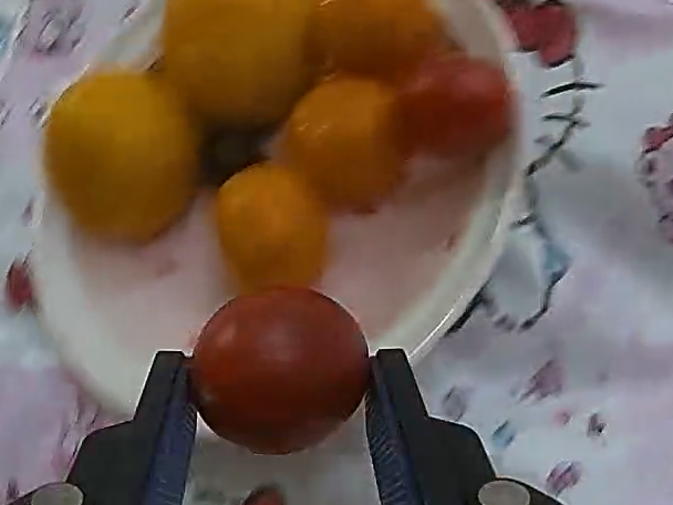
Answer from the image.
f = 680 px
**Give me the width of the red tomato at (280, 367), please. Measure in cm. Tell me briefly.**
The width across the red tomato at (280, 367) works out to 3.1 centimetres.

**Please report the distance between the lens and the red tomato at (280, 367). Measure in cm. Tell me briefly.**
Looking through the camera, the red tomato at (280, 367) is about 11.0 centimetres away.

